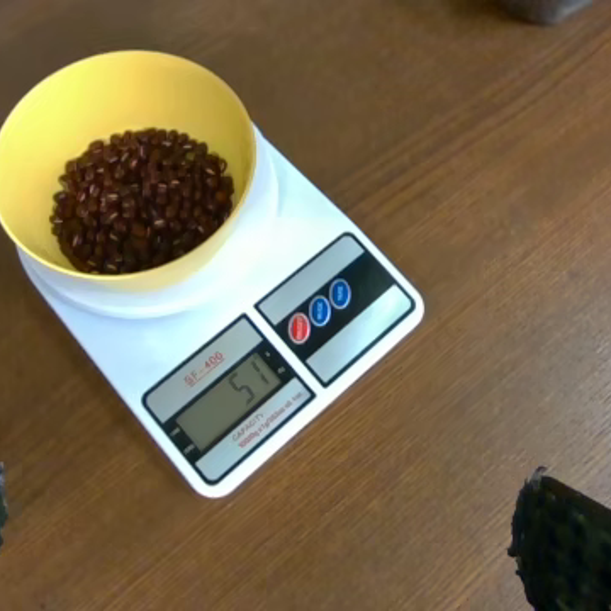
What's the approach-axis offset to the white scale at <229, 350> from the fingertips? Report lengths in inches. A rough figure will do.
7
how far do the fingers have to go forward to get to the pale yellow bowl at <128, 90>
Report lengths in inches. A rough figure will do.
9
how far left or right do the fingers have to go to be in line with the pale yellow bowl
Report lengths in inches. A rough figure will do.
3 left
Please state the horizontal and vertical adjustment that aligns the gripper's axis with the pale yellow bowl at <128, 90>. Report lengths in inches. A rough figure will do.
3 left, then 2 up
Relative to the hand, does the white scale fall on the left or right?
left
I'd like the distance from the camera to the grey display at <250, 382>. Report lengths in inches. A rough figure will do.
11
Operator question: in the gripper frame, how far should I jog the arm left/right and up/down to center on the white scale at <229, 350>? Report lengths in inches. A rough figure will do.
1 left, then 3 down
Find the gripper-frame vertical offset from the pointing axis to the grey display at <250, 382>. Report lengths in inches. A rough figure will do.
3 down
